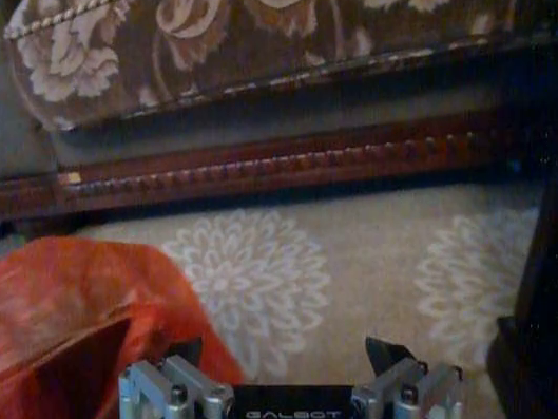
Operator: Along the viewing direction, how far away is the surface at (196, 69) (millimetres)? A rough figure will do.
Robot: 617 millimeters.
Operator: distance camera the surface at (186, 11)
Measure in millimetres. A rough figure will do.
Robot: 594 millimeters.
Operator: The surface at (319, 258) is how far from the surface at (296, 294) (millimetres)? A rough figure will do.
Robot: 94 millimeters.
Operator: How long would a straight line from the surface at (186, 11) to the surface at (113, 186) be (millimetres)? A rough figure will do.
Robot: 384 millimeters.
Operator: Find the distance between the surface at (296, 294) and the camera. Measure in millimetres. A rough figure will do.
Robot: 668 millimeters.
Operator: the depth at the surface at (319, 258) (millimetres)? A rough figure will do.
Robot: 732 millimeters.
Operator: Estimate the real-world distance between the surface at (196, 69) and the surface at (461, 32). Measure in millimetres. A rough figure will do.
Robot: 441 millimeters.
